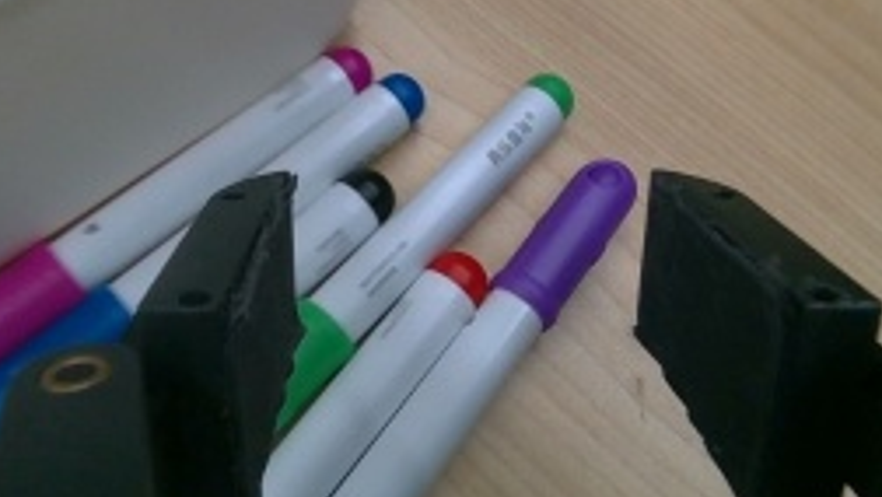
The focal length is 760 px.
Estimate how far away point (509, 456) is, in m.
0.17
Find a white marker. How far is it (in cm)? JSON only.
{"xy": [383, 390], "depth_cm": 16.0}
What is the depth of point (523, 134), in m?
0.19
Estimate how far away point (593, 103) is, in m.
0.21
